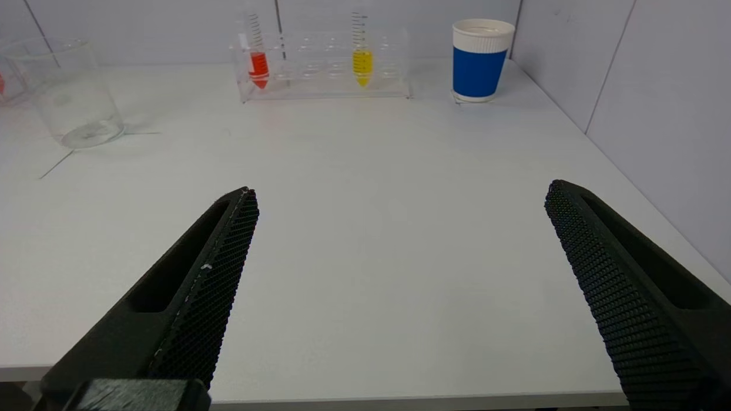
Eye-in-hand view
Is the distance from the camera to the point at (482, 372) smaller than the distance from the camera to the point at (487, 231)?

yes

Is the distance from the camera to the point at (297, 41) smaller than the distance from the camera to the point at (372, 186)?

no

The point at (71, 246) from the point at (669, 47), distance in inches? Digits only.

20.7

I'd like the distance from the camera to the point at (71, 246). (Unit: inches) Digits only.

12.3

